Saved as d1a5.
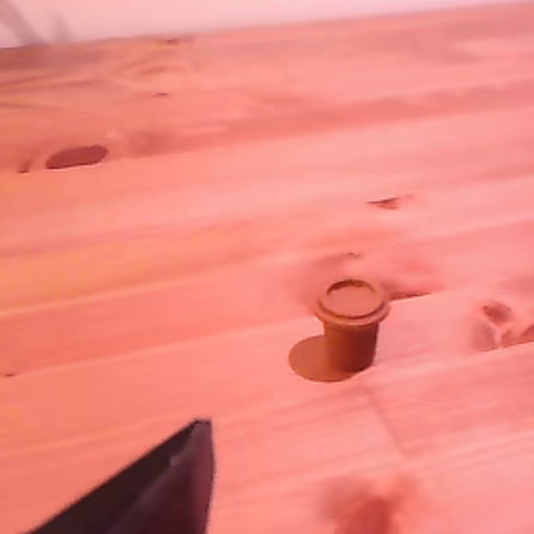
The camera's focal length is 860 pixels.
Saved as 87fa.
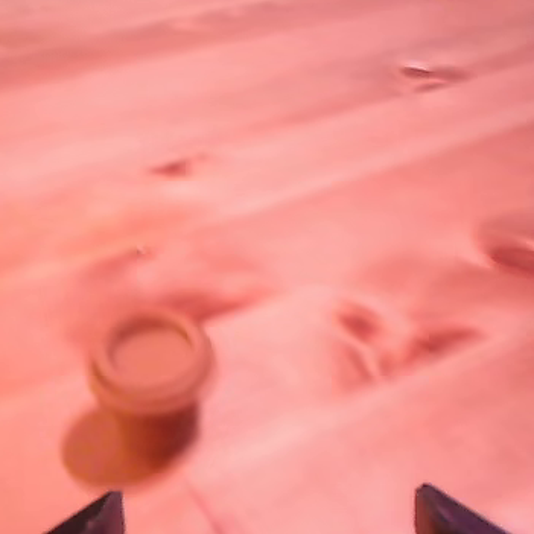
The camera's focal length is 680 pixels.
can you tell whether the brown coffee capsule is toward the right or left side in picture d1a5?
right
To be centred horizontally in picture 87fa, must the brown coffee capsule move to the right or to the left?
right
